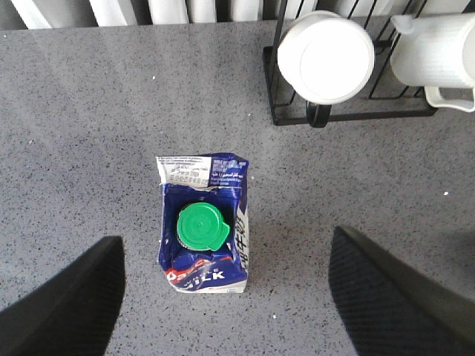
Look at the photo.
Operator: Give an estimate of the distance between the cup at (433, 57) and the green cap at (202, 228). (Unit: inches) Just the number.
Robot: 12.7
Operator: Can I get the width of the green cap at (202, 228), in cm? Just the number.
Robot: 3.5
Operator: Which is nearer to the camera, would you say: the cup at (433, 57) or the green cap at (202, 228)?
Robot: green cap
